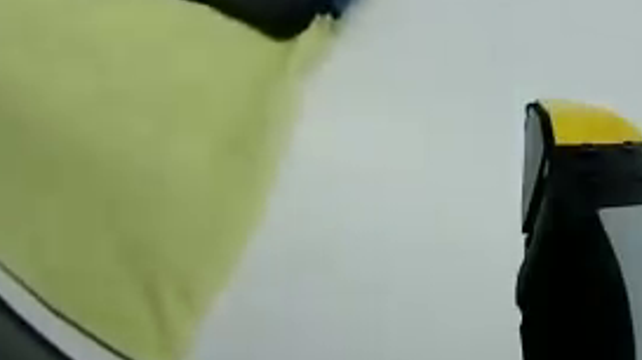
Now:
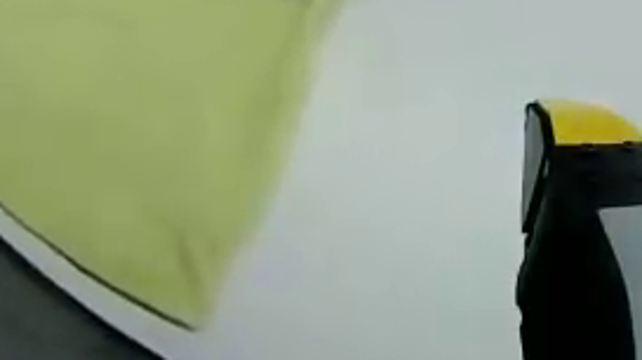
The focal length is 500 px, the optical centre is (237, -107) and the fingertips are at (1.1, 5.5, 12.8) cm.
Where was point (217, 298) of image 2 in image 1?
[189, 343]
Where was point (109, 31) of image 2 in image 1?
[88, 70]
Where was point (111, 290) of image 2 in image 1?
[82, 332]
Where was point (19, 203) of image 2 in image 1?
out of view
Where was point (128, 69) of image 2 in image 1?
[106, 110]
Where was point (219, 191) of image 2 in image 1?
[195, 234]
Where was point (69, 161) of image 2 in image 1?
[45, 201]
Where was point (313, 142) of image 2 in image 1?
[294, 185]
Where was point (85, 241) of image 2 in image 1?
[58, 282]
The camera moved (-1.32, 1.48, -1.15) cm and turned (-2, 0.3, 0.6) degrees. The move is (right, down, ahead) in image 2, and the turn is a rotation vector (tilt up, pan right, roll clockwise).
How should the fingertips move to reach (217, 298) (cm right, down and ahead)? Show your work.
In image 1: (189, 343)
Lens distortion: too large to triangulate
Depth by eye ≈ 18.4 cm
Right of the camera ≈ -0.9 cm
Down from the camera ≈ 19.7 cm
From the fingertips = (right, down, depth) − fingertips = (-0.9, 19.7, 18.4) − (1.1, 5.5, 12.8) = (-2.0, 14.2, 5.6) cm
Is that point where the fingertips would close? no
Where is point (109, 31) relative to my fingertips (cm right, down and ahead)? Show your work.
In image 1: (88, 70)
Lens distortion: too large to triangulate
Depth by eye ≈ 34.5 cm
Right of the camera ≈ -9.3 cm
Down from the camera ≈ 10.0 cm
From the fingertips = (right, down, depth) − fingertips = (-9.3, 10.0, 34.5) − (1.1, 5.5, 12.8) = (-10.4, 4.5, 21.7) cm
Is that point where the fingertips would close? no
